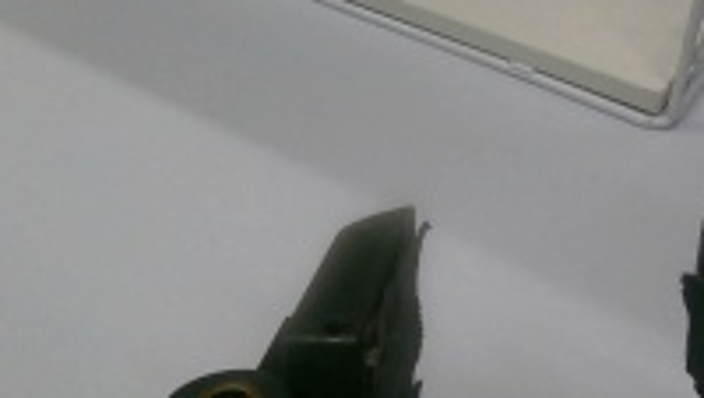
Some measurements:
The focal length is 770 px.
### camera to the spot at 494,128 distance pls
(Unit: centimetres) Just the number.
26.8

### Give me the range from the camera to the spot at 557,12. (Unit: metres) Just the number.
0.288

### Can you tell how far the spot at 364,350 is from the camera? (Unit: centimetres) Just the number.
7.4

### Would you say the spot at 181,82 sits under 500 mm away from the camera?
yes

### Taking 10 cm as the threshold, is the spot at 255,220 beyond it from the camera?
yes

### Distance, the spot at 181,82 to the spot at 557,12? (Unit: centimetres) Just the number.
14.5

